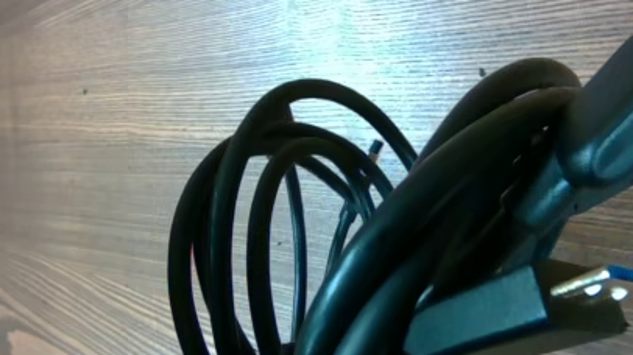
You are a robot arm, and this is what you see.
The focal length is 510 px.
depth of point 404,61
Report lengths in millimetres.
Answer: 251
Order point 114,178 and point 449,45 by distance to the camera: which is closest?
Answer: point 449,45
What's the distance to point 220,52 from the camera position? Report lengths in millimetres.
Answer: 330
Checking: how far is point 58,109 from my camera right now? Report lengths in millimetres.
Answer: 460
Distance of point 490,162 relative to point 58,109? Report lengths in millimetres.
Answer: 468
